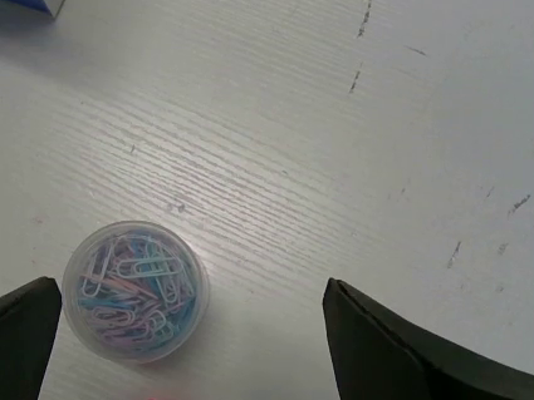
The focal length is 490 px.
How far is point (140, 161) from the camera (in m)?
0.26
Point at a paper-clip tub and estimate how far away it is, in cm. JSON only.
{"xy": [136, 292], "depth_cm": 20.5}
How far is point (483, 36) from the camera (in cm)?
26.3
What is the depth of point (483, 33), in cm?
26.3
